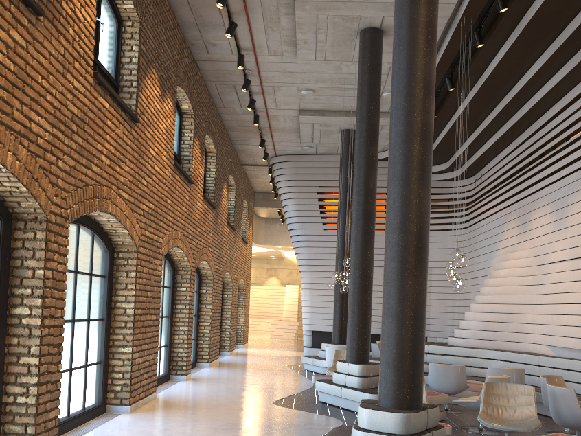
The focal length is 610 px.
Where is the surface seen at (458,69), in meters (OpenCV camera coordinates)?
(3.07, -2.70, 11.60)

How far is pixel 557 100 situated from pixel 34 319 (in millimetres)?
9607

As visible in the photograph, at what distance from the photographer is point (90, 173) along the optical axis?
6.44m

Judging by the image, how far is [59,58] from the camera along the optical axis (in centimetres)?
565

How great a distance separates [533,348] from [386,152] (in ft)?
26.4

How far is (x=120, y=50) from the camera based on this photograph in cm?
816

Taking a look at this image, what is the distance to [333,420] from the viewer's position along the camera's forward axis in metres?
8.06

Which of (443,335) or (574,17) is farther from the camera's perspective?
(443,335)

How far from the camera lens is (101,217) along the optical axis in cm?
726

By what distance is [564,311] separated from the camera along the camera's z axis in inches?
391

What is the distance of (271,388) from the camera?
11013mm

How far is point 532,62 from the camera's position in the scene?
1050cm

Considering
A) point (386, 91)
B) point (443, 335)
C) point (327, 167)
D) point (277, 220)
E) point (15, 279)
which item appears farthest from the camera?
point (277, 220)

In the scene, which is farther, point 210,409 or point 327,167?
point 327,167

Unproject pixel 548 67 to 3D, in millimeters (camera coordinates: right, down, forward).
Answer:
(4156, -2395, 10237)

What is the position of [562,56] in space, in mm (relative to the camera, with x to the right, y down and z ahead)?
(4196, -2458, 9814)

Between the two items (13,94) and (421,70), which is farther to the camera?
(421,70)

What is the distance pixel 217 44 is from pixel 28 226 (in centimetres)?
672

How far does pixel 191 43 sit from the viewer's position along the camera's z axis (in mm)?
11206

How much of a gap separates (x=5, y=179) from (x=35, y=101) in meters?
0.76

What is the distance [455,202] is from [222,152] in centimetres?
672

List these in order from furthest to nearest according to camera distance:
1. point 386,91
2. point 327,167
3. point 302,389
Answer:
point 327,167, point 386,91, point 302,389

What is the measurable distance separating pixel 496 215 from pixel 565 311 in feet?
14.6
